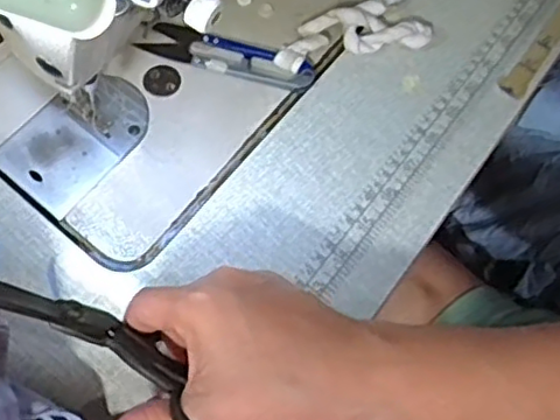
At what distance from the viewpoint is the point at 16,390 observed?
0.336 meters

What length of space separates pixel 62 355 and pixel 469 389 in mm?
199

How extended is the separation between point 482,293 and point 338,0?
0.873 ft

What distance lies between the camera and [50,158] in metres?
0.423

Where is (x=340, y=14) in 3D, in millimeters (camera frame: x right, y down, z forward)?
(39, -131, 471)

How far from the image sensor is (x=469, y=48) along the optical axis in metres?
0.499

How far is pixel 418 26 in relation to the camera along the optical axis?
0.480 m

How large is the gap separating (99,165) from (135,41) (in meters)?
0.093

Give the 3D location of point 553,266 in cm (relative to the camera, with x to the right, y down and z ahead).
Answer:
(23.4, 4.4, 67.6)

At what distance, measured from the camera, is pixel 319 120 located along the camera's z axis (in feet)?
1.502

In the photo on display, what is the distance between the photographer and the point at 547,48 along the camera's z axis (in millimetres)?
504

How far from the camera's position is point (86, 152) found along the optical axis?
1.400ft

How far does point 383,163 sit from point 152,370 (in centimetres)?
19.6

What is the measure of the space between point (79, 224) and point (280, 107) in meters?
0.147

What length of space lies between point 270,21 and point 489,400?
10.78 inches

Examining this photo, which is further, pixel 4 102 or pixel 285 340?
pixel 4 102

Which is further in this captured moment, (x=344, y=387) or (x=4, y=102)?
(x=4, y=102)

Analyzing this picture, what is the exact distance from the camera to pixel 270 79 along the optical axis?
18.17 inches

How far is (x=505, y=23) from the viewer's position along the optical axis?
20.08 inches

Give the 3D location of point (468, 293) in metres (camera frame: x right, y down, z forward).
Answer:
(0.145, 0.062, 0.608)

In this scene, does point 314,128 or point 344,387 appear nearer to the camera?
point 344,387
